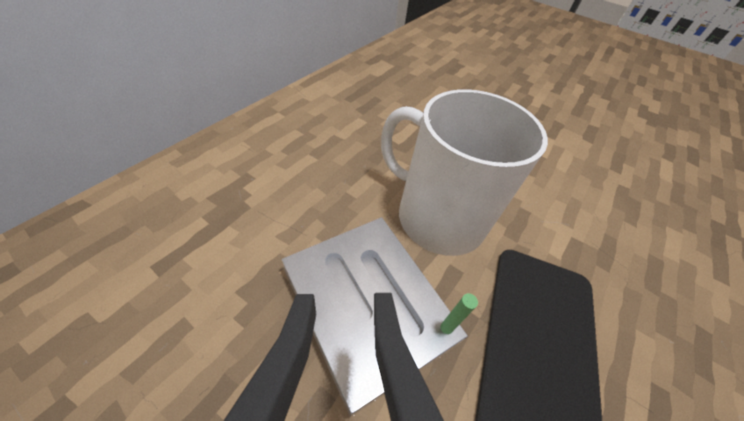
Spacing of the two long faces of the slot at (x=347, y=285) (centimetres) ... 1.4
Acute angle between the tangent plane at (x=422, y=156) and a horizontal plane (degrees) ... 90
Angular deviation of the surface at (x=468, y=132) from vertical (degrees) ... 0
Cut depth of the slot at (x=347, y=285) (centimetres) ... 0.6
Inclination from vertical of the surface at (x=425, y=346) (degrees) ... 90
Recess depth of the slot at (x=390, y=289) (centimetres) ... 1.0
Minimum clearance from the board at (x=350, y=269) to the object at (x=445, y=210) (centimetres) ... 2.0
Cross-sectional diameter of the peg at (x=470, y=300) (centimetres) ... 0.9
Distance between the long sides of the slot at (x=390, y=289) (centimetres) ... 1.5
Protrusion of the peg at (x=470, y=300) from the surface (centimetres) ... 4.8
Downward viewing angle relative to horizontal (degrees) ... 51
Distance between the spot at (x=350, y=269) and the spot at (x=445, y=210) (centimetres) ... 8.4
